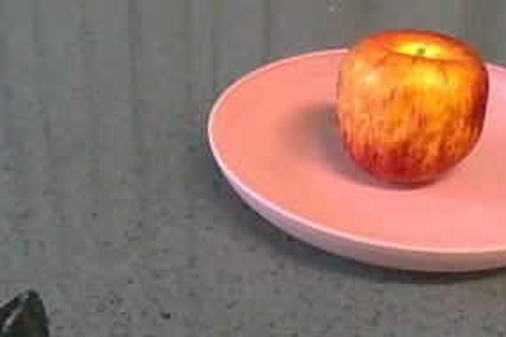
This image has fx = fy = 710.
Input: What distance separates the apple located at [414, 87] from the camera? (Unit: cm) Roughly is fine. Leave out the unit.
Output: 30
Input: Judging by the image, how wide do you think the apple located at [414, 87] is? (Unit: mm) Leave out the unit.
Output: 66
